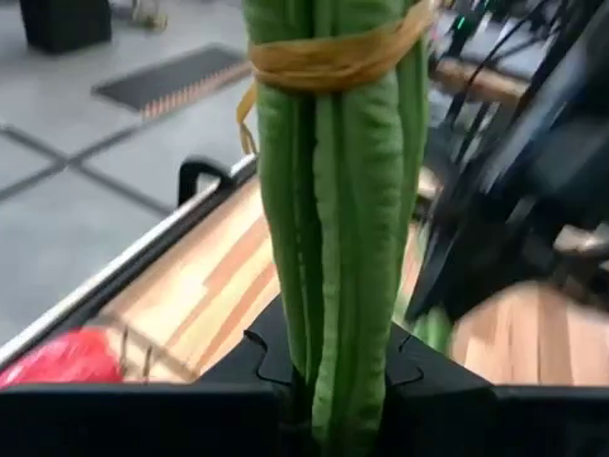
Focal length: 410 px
Need depth of point (543, 158) from the camera.
Options: 2.7 inches | 8.8 inches | 4.9 inches
Answer: 8.8 inches
Point (83, 271) is less than 100 inches from camera, true?
Options: No | Yes
Answer: Yes
What's the distance to point (235, 227) from the camera position?
Options: 41.1 inches | 70.4 inches | 120.4 inches | 24.0 inches
Answer: 24.0 inches
Is point (8, 321) farther from the camera than point (178, 364), or is it the other way around?
Options: point (178, 364) | point (8, 321)
Answer: point (8, 321)
Quick one: point (67, 108) or point (591, 330), which is farther out from the camera?
Options: point (67, 108) | point (591, 330)
Answer: point (67, 108)
